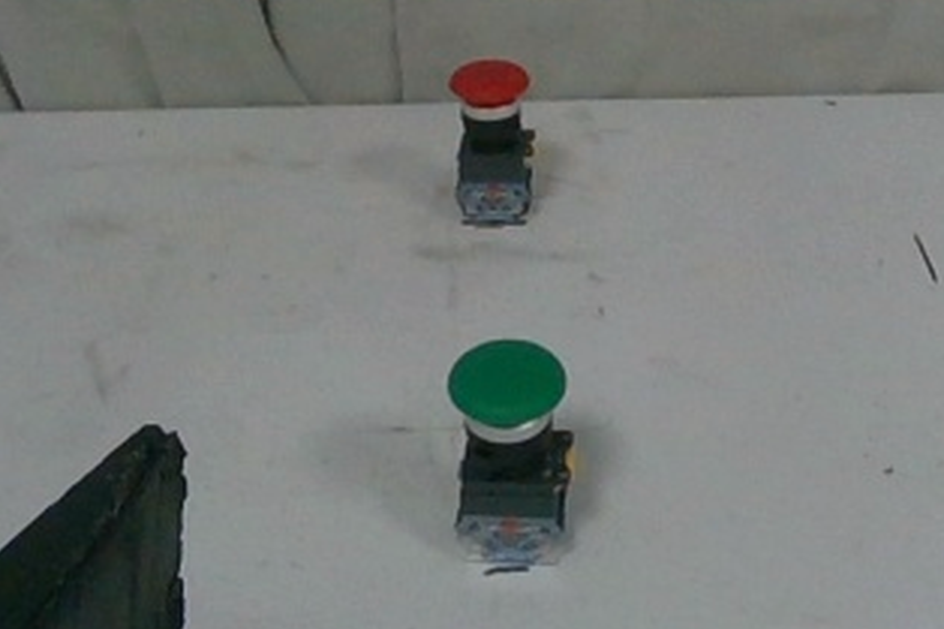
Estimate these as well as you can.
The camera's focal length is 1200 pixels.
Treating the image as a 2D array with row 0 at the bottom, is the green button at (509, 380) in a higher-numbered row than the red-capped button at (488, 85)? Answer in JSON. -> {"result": "no"}
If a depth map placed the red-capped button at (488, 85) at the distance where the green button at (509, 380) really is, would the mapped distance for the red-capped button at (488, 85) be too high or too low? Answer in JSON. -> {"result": "too low"}
